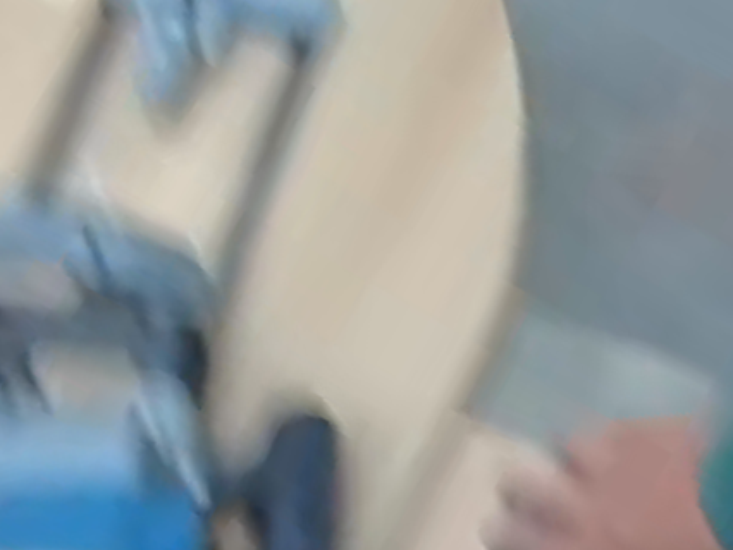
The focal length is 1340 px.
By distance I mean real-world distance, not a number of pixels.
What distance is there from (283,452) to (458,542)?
13.5 cm

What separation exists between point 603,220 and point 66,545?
1.301m

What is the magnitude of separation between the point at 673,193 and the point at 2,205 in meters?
1.295

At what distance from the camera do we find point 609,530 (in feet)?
1.931

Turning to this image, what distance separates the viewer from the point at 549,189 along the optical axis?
174.6cm

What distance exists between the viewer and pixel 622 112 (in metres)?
1.740

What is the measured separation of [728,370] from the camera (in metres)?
1.705

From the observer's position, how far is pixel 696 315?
1715 millimetres

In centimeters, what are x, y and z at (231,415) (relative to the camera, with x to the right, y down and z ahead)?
(-6.5, 6.9, 66.8)

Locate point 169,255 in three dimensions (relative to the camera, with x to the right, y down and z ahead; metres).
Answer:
(-0.083, -0.008, 0.597)

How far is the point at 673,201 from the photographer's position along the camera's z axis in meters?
1.730

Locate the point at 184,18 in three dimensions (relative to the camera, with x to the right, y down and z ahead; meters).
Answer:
(-0.092, -0.133, 0.725)

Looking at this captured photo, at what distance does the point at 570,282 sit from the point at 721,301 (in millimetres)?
203

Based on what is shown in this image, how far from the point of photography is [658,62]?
5.681 feet

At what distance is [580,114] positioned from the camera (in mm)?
1746

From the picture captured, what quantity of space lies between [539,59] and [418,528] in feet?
3.845

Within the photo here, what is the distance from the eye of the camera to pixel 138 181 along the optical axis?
2.479ft

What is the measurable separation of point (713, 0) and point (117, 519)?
137.6cm
